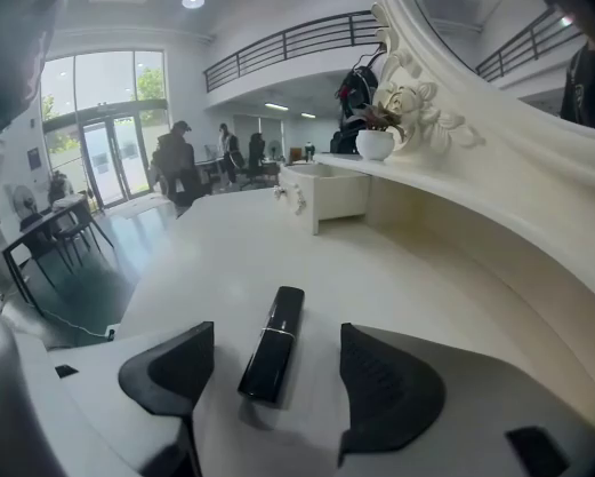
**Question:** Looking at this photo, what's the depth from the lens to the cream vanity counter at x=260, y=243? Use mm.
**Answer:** approximately 219 mm

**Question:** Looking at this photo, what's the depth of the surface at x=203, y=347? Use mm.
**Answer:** approximately 70 mm

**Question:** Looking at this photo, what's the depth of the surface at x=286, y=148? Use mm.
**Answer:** approximately 4832 mm

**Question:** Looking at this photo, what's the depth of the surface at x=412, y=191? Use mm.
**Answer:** approximately 240 mm

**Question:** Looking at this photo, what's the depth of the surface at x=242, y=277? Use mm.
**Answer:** approximately 162 mm

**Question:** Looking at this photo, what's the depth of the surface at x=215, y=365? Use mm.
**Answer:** approximately 87 mm

